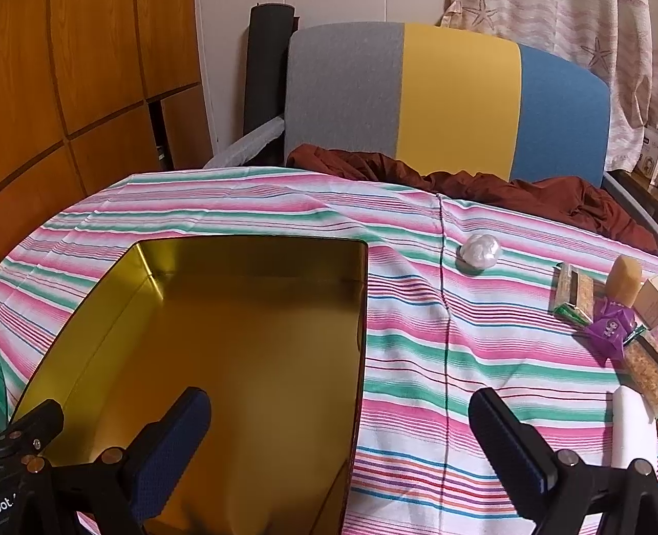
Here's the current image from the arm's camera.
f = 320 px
Looking at this photo, would you say the spot at column 448, row 187 is nearer to the camera than the spot at column 526, row 128?
Yep
Is the separation between the spot at column 144, row 353 and the camera under 49 centimetres?
Yep
Of the spot at column 277, row 356 and the spot at column 324, row 137, which lies nearer to the camera?
The spot at column 277, row 356 is in front.
